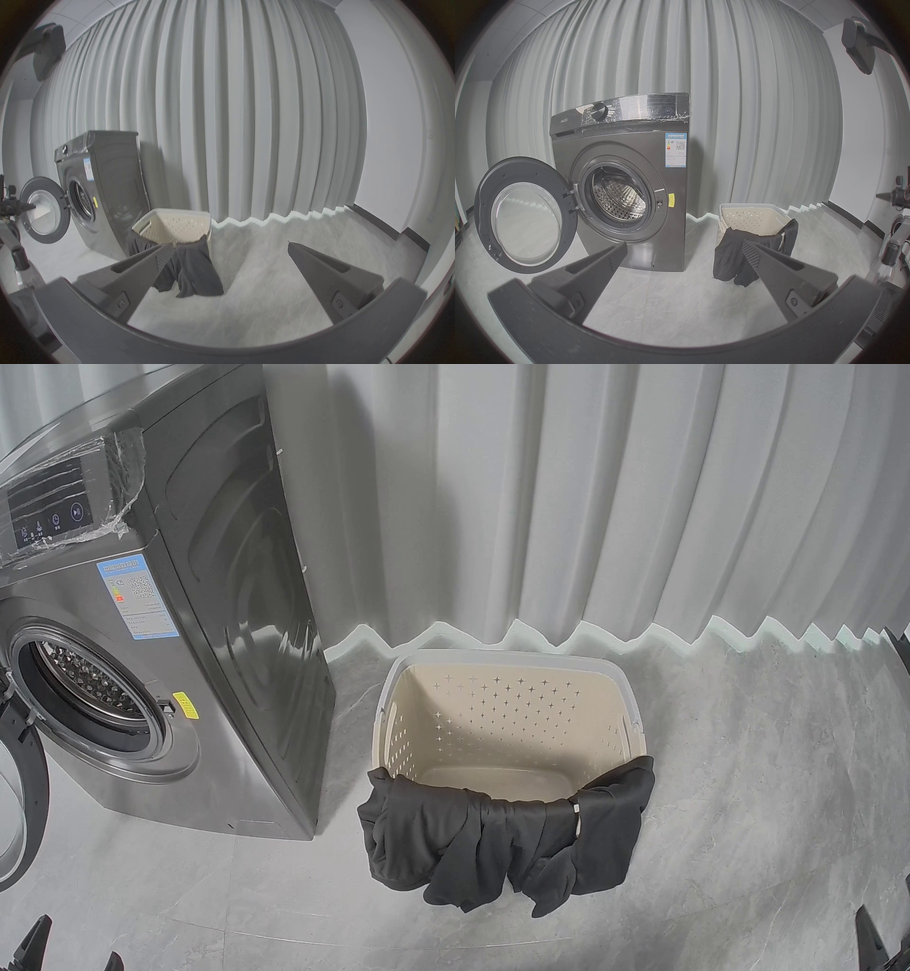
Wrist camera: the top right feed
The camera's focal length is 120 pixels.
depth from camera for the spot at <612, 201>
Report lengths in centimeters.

59.7

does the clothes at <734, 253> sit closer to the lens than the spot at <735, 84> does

yes

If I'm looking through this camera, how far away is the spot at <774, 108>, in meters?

0.797

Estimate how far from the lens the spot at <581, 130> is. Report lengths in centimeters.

35.2

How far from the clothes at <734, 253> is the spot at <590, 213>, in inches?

25.8

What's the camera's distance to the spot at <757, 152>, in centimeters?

94.5

